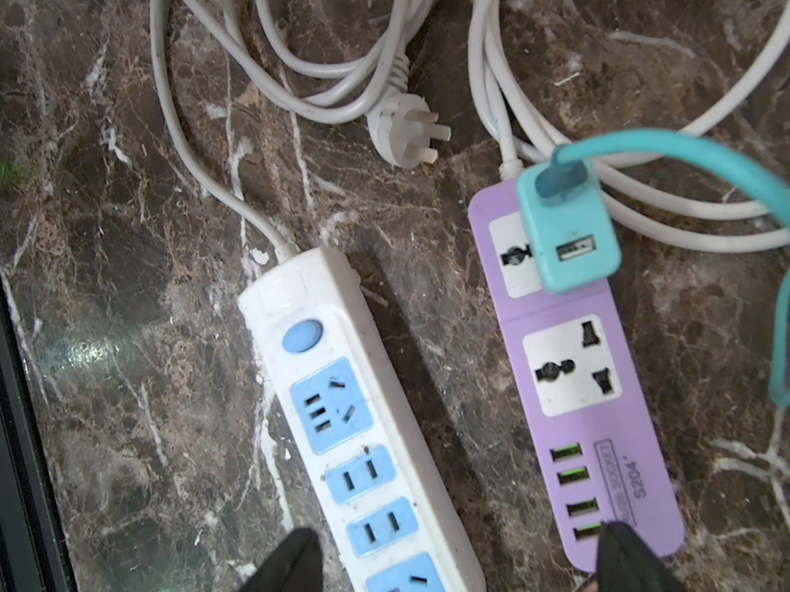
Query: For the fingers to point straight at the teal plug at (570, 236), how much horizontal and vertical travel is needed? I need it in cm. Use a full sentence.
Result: The sideways and vertical offset from the gripper's axis to the teal plug at (570, 236) is 3.8cm to the right and 4.3cm up.
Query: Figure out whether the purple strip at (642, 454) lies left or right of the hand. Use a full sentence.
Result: The side of the gripper that the purple strip at (642, 454) is on is the right.
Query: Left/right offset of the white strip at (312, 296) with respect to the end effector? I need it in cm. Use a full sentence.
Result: For the fingers to line up with the white strip at (312, 296), the hand should shift 6.8cm to the left.
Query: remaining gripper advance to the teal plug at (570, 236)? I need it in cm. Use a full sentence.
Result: Measured along the approach axis, the fingertips are short of the teal plug at (570, 236) by 7.1cm.
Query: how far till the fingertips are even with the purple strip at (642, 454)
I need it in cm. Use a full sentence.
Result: The gripper's remaining advance to be level with the purple strip at (642, 454) is 6.7cm.
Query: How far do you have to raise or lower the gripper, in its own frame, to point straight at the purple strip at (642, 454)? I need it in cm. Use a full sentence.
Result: The up/down offset of the purple strip at (642, 454) from the tool axis, in the gripper frame, is 4.2cm down.
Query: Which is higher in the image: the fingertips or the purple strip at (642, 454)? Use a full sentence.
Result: In the image, the purple strip at (642, 454) appears higher than the fingertips.
